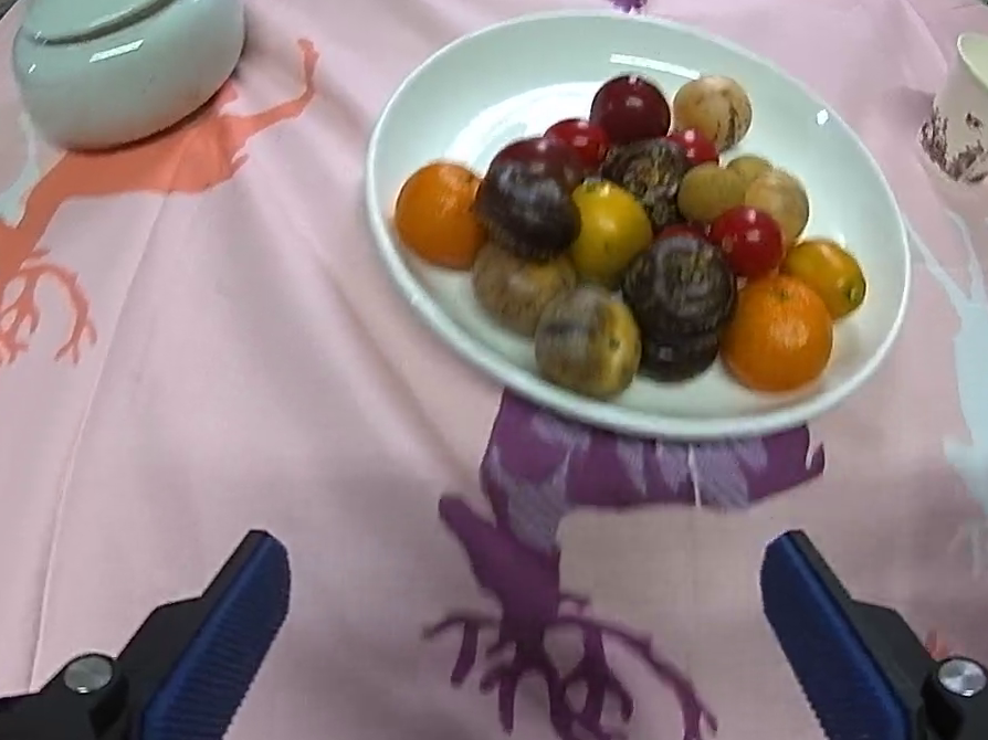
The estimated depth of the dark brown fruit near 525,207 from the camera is 235 mm.
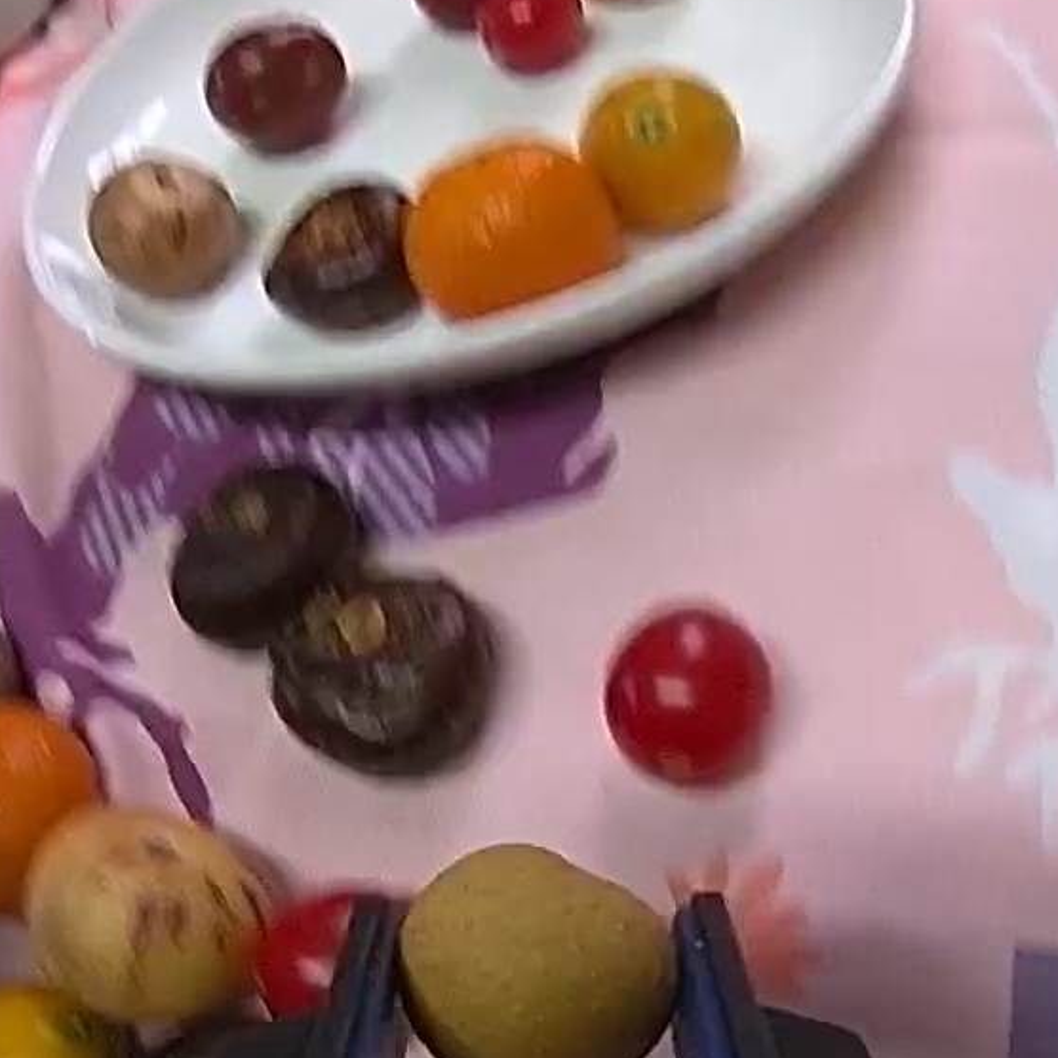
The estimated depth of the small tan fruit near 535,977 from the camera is 111 mm.
